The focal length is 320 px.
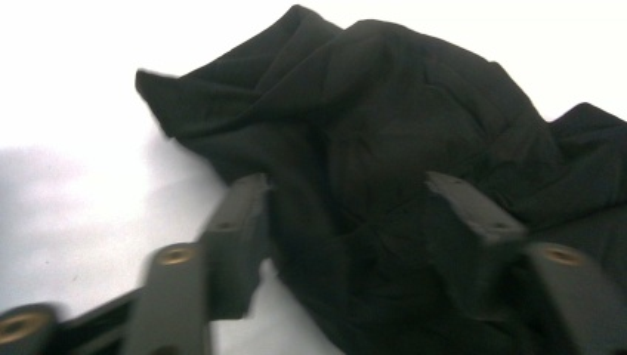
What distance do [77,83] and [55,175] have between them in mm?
52

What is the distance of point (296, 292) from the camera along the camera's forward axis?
0.375ft

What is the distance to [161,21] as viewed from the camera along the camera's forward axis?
0.624ft

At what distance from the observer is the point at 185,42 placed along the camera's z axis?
18.5 cm

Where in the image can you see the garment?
(385, 141)

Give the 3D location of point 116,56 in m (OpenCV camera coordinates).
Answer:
(-0.106, -0.065, 0.171)

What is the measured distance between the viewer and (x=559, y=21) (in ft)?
0.888

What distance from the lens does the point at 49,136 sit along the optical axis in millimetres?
143

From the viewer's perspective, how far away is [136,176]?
14.1 cm

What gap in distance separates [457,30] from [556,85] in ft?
0.263

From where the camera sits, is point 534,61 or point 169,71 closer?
point 169,71

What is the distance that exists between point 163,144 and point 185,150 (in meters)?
0.010

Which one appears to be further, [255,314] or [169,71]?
[169,71]

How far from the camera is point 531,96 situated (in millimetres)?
216

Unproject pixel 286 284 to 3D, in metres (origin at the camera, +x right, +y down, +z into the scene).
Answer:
(-0.010, 0.039, 0.116)

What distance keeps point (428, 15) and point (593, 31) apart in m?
0.155

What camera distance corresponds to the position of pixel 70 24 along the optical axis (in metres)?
0.177
